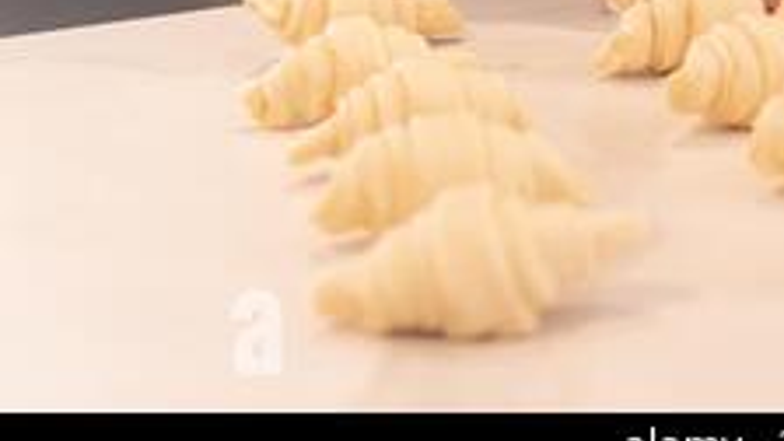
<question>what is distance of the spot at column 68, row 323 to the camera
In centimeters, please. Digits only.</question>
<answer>103.6</answer>
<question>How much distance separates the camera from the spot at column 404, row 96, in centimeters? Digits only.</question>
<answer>113.4</answer>
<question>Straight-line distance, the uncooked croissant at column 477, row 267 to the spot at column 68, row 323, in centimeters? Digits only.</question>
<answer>15.1</answer>
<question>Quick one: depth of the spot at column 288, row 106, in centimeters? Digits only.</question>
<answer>119.1</answer>
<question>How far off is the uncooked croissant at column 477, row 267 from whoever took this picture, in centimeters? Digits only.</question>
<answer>101.1</answer>
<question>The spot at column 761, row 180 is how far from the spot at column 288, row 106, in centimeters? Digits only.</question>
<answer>20.0</answer>
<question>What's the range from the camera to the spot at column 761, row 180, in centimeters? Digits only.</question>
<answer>114.1</answer>
